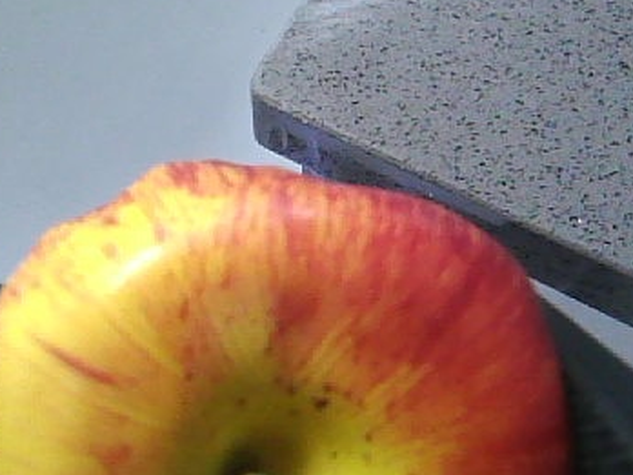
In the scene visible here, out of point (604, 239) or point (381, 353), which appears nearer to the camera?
point (381, 353)

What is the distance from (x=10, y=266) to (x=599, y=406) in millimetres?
1226

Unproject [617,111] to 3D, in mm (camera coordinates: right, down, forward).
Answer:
(117, -49, 354)

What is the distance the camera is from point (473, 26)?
37.0cm

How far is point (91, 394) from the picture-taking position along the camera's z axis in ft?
0.29

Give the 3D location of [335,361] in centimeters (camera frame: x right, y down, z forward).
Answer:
(0.2, 1.2, 9.3)

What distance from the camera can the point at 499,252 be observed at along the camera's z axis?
0.342ft

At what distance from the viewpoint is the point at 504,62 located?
36.3 cm

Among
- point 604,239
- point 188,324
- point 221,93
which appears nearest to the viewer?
point 188,324

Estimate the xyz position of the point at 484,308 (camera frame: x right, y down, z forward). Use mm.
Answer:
(18, 7, 98)

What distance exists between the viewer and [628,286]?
1.089 feet

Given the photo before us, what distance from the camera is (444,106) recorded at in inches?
13.90

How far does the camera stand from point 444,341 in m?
0.10

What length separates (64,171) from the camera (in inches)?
50.98

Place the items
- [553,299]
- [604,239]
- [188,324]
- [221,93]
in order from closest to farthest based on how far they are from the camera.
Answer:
1. [188,324]
2. [604,239]
3. [553,299]
4. [221,93]

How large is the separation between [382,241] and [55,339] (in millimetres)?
35

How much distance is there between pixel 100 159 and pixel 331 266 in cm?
125.8

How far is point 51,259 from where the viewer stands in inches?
3.80

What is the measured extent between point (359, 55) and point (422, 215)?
0.886 ft

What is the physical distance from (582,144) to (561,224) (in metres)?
0.04

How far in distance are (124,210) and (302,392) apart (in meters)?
0.03

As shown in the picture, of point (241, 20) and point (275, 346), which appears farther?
point (241, 20)
